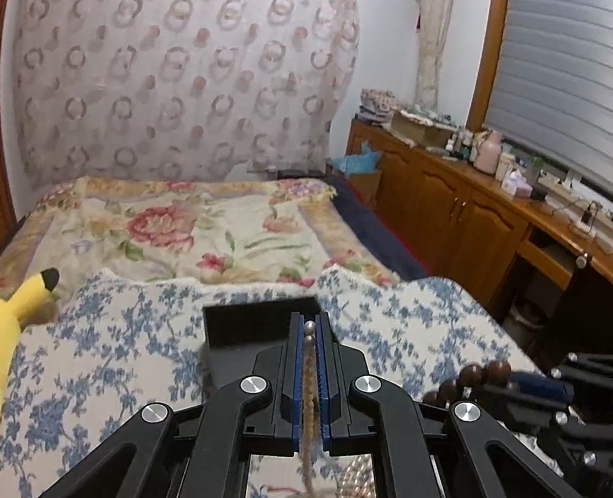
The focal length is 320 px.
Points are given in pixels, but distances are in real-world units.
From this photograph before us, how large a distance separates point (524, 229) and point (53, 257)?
173.9 centimetres

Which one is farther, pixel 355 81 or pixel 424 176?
pixel 355 81

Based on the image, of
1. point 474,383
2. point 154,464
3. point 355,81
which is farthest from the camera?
point 355,81

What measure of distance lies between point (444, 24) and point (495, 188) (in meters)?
1.300

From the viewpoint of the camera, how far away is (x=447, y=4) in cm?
155.1

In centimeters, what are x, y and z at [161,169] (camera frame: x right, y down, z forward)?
(-95.2, -51.9, 188.8)

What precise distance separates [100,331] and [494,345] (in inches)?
21.21

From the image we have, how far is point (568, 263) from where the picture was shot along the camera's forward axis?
1.002 metres

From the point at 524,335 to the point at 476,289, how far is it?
0.376 meters

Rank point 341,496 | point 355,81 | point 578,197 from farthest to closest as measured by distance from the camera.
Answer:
point 355,81 > point 578,197 > point 341,496

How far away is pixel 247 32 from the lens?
1.620 m

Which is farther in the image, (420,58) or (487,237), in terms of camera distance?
(420,58)

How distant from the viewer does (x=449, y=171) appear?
1501mm

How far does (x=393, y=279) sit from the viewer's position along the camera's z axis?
3.233 ft

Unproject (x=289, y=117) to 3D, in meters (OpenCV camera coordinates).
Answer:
(-0.116, -0.893, 2.034)

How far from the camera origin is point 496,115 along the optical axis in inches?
63.49

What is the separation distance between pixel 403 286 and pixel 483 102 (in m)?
1.803

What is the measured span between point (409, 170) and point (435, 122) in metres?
0.323

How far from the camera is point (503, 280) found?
1271 mm

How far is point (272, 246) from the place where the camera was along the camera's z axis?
105.5 cm

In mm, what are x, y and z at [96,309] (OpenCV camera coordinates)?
(-456, 134, 576)

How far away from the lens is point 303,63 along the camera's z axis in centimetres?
184.7

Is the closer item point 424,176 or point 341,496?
point 341,496
